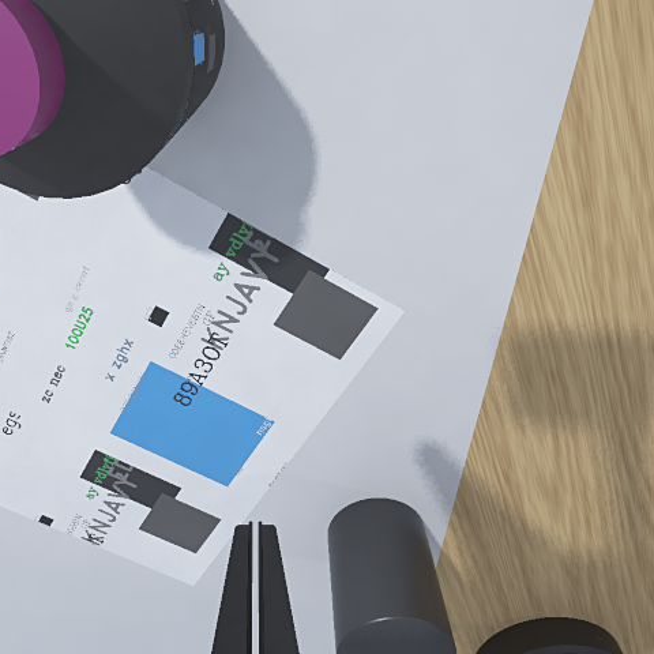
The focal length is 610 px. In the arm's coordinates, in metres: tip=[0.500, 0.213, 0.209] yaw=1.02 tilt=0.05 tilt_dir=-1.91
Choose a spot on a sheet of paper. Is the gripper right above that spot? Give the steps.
Sheet of paper: at (70, 337)
Going straight down, the gripper lands at: (275, 228)
Offset right in the picture ≈ -0.095 m
Offset up in the picture ≈ -0.054 m
Picture right, in the arm's axes = (cos(yaw), sin(yaw)) = (cos(1.02), sin(1.02)) = (0.523, 0.852)
Picture up, in the arm's axes = (-sin(yaw), cos(yaw)) = (-0.852, 0.523)
Move = offset right × picture right + offset up × picture up = -0.095 × (0.523, 0.852) + (-0.054) × (-0.852, 0.523) = (-0.004, -0.109) m
Goal = tip + move = (0.500, 0.213) + (-0.004, -0.109) = (0.496, 0.104) m
Length of the move = √((-0.004)² + (-0.109)²) = 0.109 m
Lined up (within 0.02 m)? 0.109 ≥ 0.02, so no
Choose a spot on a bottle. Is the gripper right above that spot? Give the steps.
Bottle: at (38, 72)
Going straight down, the gripper lands at: (275, 228)
Offset right in the picture ≈ -0.039 m
Offset up in the picture ≈ 0.072 m
Picture right, in the arm's axes = (cos(yaw), sin(yaw)) = (cos(1.02), sin(1.02)) = (0.523, 0.852)
Picture up, in the arm's axes = (-sin(yaw), cos(yaw)) = (-0.852, 0.523)
Move = offset right × picture right + offset up × picture up = -0.039 × (0.523, 0.852) + 0.072 × (-0.852, 0.523) = (-0.082, 0.004) m
Goal = tip + move = (0.500, 0.213) + (-0.082, 0.004) = (0.418, 0.217) m
Length of the move = √((-0.082)² + 0.004²) = 0.082 m
Lined up (within 0.02 m)? 0.082 ≥ 0.02, so no
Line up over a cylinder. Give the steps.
Cylinder: at (384, 582)
Going straight down, the gripper lands at: (275, 228)
Offset right in the picture ≈ 0.052 m
Offset up in the picture ≈ -0.146 m
Picture right, in the arm's axes = (cos(yaw), sin(yaw)) = (cos(1.02), sin(1.02)) = (0.523, 0.852)
Picture up, in the arm's axes = (-sin(yaw), cos(yaw)) = (-0.852, 0.523)
Move = offset right × picture right + offset up × picture up = 0.052 × (0.523, 0.852) + (-0.146) × (-0.852, 0.523) = (0.152, -0.032) m
Goal = tip + move = (0.500, 0.213) + (0.152, -0.032) = (0.652, 0.181) m
Length of the move = √(0.152² + (-0.032)²) = 0.155 m
Lined up before moving (within 0.02 m)? 0.155 ≥ 0.02, so no
